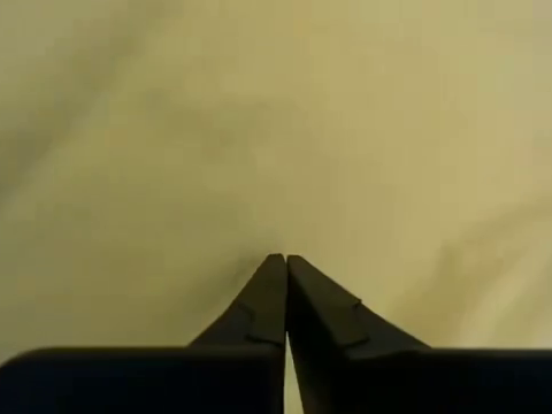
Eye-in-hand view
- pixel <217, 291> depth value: 4 inches
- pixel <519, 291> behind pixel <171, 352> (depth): 7 inches
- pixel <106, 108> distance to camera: 4 inches
